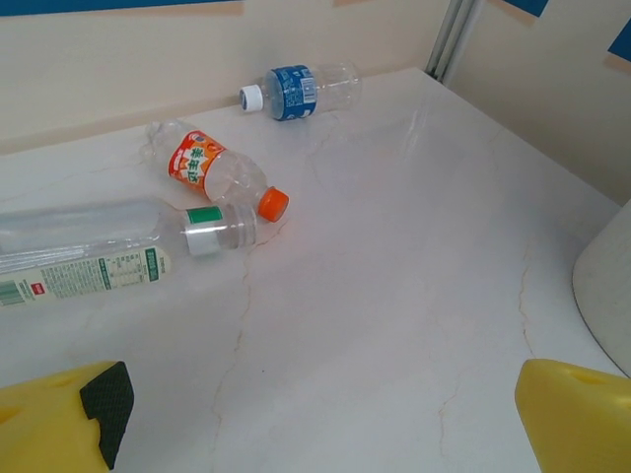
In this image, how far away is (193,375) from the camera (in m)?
0.28

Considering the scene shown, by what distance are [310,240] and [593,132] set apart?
1.577 ft

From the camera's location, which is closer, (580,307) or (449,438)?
(449,438)

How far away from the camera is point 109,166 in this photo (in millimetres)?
411

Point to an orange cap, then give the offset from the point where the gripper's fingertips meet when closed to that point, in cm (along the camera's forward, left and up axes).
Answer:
[273,205], offset (26.8, 4.1, 6.3)

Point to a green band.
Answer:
(205, 215)

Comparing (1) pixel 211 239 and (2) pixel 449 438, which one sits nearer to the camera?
(2) pixel 449 438

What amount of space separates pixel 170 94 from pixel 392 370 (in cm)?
40.1

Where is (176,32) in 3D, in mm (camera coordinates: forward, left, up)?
(424, 154, 225)

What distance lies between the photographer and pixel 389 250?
391 mm

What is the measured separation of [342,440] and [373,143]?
1.203 feet

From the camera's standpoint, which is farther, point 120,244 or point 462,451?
point 120,244

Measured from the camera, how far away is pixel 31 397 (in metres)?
0.07

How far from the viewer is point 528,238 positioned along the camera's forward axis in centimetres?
43.6

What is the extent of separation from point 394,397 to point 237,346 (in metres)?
0.13

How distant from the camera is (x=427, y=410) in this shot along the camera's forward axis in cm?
29.0

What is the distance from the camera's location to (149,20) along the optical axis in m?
0.40

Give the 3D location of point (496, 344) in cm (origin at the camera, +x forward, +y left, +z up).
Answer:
(33.8, -15.8, -9.5)

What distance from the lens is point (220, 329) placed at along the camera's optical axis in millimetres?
309
